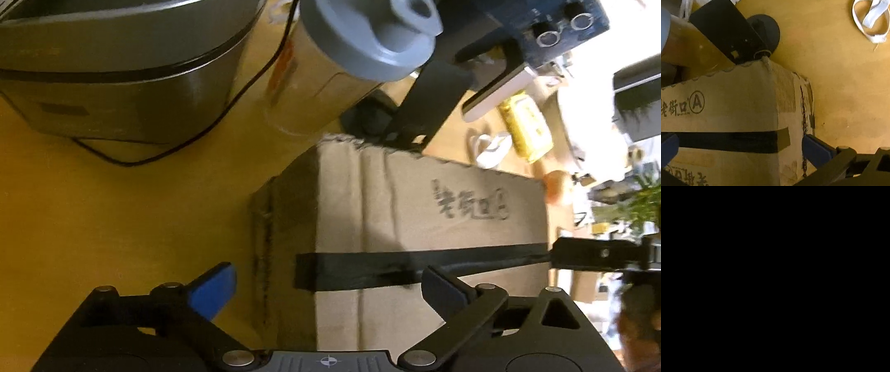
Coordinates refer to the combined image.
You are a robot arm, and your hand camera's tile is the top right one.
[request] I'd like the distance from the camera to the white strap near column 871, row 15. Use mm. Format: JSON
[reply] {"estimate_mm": 237}
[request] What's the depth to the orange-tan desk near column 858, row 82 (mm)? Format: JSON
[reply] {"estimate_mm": 262}
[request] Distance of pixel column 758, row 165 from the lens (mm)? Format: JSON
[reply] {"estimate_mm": 142}
